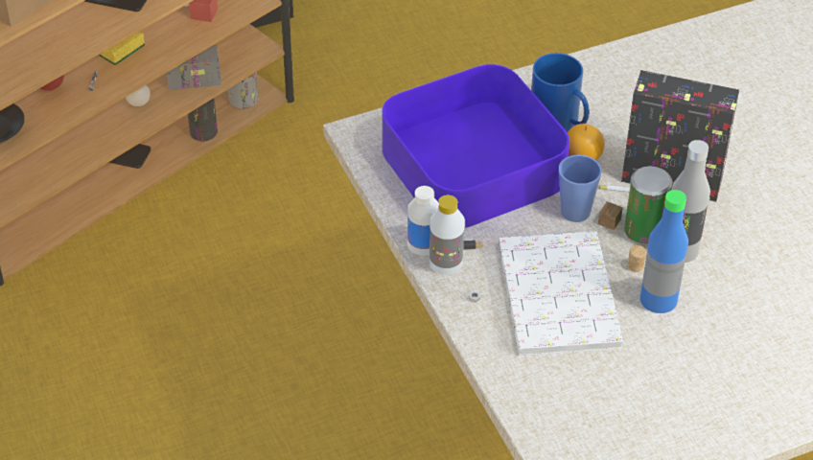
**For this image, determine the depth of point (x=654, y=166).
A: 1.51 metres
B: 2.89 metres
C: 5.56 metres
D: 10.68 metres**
B

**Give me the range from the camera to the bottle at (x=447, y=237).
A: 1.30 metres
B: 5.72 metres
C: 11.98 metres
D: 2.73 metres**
D

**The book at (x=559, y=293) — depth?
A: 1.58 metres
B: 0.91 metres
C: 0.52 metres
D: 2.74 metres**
D

